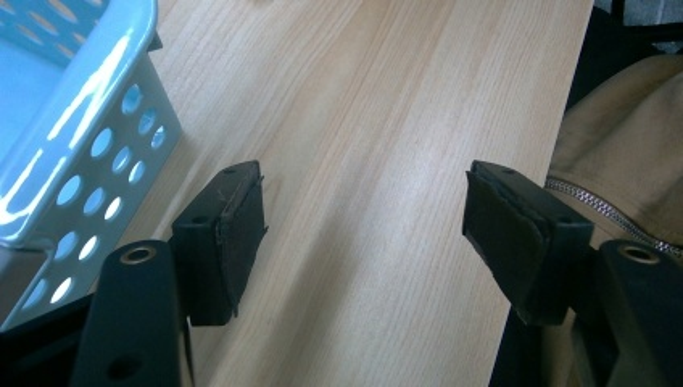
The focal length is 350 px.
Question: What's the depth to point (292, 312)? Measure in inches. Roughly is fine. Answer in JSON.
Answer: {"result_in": 6}

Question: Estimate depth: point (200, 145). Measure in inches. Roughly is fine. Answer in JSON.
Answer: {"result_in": 6}

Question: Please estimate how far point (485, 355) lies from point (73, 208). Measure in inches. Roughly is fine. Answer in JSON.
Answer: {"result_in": 7}

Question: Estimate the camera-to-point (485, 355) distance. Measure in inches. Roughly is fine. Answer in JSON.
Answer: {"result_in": 6}

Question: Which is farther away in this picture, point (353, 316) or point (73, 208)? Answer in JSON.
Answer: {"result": "point (353, 316)"}

